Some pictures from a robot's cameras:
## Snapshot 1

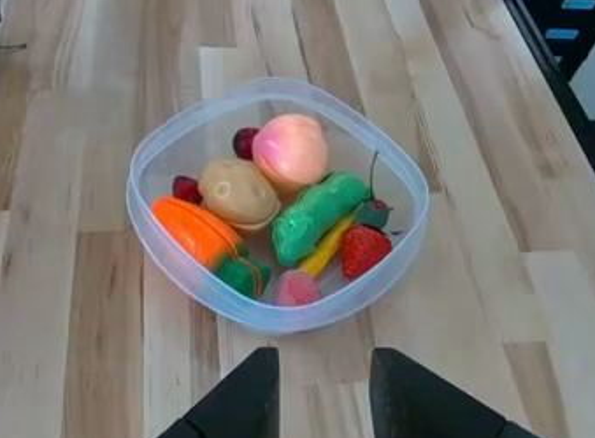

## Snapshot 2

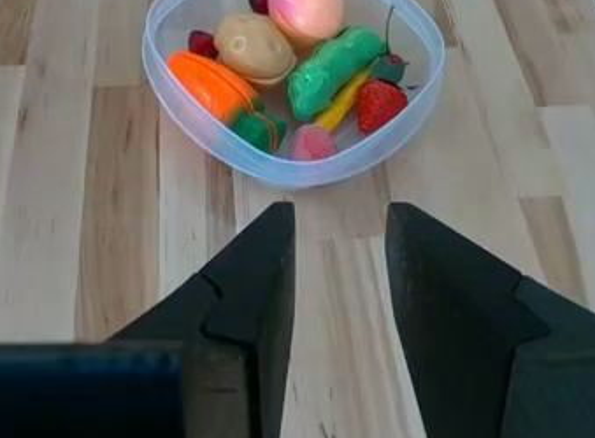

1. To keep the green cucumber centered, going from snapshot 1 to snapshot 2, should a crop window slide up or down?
up
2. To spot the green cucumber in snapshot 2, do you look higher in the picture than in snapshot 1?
yes
